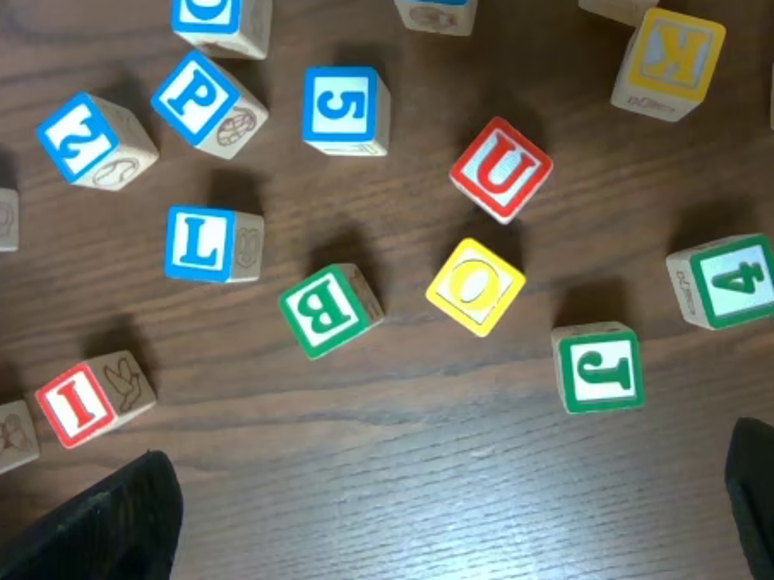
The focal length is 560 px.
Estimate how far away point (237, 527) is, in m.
0.27
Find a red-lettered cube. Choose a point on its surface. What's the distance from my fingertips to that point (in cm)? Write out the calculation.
Where the fingertips would meet: at (433, 486), depth ≈ 9.5 cm
Red-lettered cube: at (502, 168), depth ≈ 21.8 cm
Ahead = object depth - fingertip depth = 21.8 - 9.5 = 12.3 cm
Right of the fingertips ≈ 2.7 cm
Down from the fingertips ≈ -8.0 cm
Distance = sqrt(ahead^2 + right^2 + down^2) = sqrt(12.3^2 + 2.7^2 + (-8.0)^2) = 14.9 cm
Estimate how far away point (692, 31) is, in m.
0.21
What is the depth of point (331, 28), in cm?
25.3
